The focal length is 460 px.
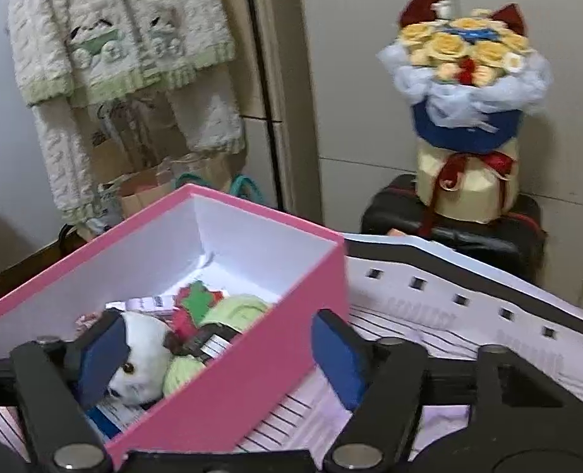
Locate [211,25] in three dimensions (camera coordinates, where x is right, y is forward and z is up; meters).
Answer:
(-0.187, 1.083, 0.528)

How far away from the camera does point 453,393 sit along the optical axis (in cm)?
8.7

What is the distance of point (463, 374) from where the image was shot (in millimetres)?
87

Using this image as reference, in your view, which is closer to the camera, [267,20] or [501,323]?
[501,323]

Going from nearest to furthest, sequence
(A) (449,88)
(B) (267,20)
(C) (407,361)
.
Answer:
(C) (407,361)
(A) (449,88)
(B) (267,20)

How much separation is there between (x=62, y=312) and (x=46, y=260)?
144.3cm

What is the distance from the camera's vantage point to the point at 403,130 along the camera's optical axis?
100.6cm

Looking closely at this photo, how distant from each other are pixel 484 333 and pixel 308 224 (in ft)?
0.70

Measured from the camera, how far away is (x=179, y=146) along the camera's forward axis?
1516 mm

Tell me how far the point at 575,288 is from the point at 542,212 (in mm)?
216

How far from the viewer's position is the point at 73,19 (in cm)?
87.9

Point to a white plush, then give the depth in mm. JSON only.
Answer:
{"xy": [141, 365], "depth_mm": 334}

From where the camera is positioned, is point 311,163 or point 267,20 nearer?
point 267,20

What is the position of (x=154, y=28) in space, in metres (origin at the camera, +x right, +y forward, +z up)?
(-0.321, 1.030, 0.508)

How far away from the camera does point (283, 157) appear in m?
1.37

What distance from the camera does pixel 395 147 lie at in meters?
1.04

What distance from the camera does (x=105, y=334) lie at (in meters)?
0.12

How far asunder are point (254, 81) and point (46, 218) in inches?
37.88
